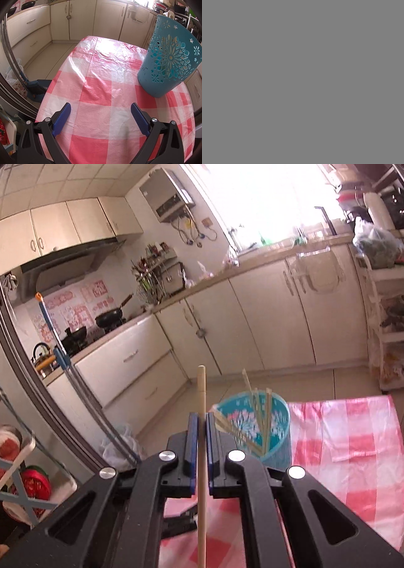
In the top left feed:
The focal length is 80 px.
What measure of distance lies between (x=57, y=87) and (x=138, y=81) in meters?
0.180

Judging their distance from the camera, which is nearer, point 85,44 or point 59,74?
point 59,74

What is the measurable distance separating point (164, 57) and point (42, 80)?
85.1 cm

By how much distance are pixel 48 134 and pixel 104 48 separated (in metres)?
0.259

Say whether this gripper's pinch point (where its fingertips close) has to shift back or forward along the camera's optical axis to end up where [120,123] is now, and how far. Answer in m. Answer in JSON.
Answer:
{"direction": "back", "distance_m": 0.019}

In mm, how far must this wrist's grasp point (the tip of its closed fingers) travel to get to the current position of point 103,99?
7

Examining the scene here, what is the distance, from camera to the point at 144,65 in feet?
0.488

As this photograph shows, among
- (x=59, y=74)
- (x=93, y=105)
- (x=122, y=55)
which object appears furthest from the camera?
(x=122, y=55)

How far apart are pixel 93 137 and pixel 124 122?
0.182 ft

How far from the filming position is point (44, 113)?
98mm

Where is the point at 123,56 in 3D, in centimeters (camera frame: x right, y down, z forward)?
(7.2, -8.0, 23.0)

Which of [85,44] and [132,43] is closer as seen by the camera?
[85,44]

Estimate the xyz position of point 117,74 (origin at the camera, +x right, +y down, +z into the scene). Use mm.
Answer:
(40, -17, 178)

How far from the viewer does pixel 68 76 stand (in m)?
0.152

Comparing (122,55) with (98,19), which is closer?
(122,55)

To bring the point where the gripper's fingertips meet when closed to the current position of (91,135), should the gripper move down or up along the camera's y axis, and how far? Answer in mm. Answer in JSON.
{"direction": "down", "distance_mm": 44}

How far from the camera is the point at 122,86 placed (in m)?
0.159

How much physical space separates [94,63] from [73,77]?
0.211 ft

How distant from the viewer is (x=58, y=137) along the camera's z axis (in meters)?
0.081

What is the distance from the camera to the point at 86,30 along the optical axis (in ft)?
2.951

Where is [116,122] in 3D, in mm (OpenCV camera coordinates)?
(26, 66, 112)

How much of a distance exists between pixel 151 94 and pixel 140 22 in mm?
984

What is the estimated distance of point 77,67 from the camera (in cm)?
17.1

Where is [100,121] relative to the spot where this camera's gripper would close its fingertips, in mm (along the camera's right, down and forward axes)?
(0, 27, -20)

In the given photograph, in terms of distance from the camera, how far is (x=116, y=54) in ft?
0.765

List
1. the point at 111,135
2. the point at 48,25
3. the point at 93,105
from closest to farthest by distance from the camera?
the point at 111,135 → the point at 93,105 → the point at 48,25

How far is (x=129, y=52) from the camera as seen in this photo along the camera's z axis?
0.842ft
